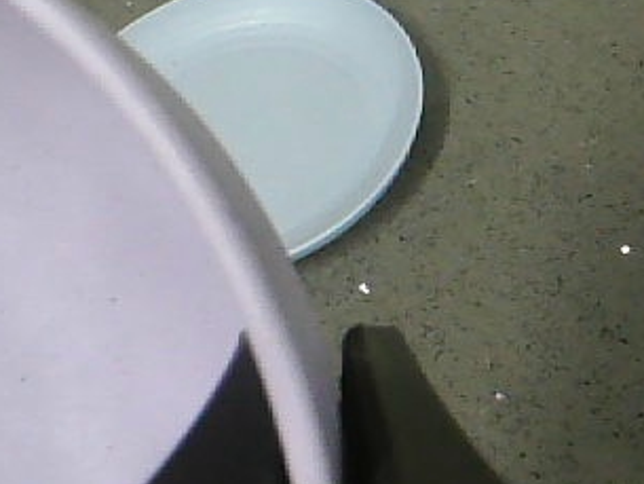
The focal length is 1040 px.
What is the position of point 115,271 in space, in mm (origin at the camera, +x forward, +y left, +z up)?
(150, 29, -4)

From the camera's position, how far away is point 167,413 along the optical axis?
15.0 cm

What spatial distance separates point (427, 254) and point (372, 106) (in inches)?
4.06

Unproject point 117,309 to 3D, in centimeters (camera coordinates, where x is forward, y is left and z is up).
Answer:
(15.2, 2.9, -1.0)

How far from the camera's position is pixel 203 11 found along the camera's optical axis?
25.65 inches

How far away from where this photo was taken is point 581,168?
0.547 metres

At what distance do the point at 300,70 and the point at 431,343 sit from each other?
202mm

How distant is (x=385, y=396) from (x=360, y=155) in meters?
0.480

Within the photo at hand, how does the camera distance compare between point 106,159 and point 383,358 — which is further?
point 106,159

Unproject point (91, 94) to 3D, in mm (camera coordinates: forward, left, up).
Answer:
(134, 30, 19)

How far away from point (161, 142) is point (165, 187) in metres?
0.035

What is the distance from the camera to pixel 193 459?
0.290 feet

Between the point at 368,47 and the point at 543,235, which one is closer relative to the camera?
the point at 543,235

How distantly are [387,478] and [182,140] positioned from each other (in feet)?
0.126

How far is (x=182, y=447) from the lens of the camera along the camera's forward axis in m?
0.089

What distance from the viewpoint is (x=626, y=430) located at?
464 millimetres

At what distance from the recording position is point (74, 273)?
6.05 inches

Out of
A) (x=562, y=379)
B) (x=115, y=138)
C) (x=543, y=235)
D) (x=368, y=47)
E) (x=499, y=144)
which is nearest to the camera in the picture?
(x=115, y=138)

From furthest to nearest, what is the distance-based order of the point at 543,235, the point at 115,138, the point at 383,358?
the point at 543,235, the point at 115,138, the point at 383,358

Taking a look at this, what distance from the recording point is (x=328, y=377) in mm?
111

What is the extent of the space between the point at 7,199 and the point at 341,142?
43.7 centimetres

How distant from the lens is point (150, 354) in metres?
0.150

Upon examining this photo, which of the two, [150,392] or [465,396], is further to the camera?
[465,396]
